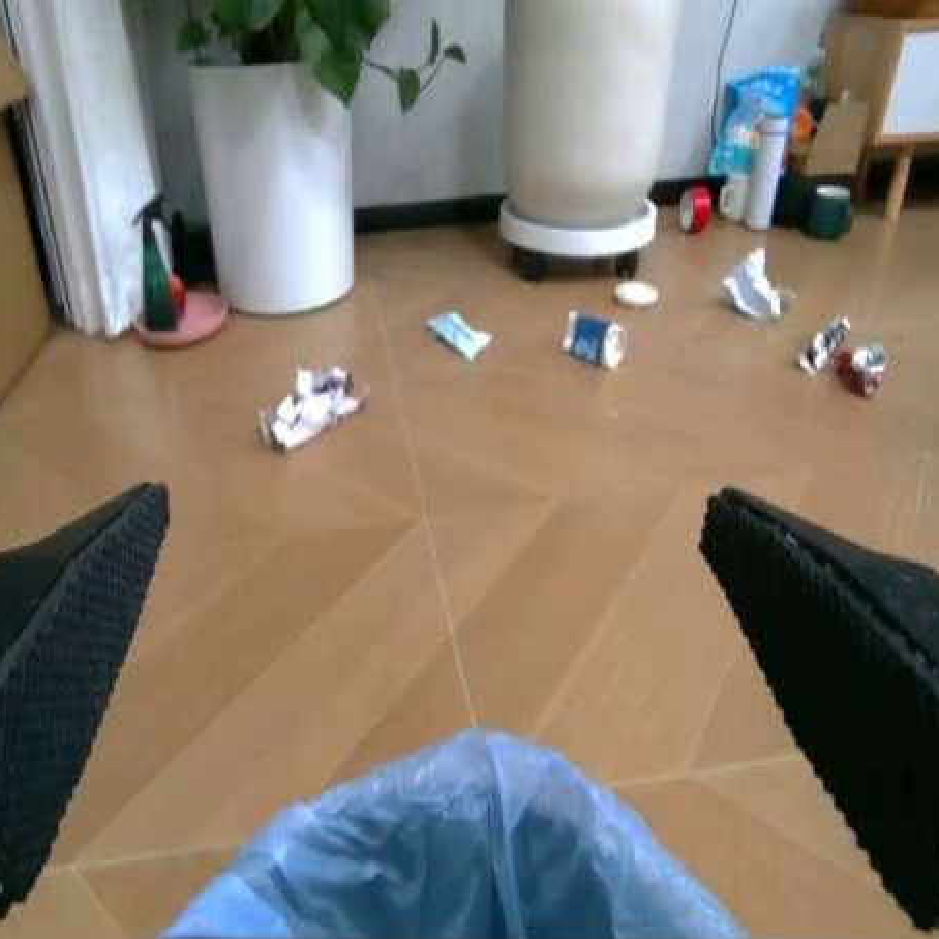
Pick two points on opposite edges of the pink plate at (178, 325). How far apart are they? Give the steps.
Actual size ≈ 21.2 cm
Opposite edges: (147, 345), (222, 300)
Size in pixels = √((222 - 147)² + (345 - 300)²) = 87 px
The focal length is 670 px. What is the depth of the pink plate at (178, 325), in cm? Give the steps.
Depth = focal length × actual size / size in pixels = 670 × 21.2 / 87 = 163.3 cm
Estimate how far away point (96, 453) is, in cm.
118.8
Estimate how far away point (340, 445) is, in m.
1.17
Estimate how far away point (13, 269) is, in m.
1.42
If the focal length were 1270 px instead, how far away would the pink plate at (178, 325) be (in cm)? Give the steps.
Depth = focal length × actual size / size in pixels = 1270 × 21.2 / 87 = 309.5 cm
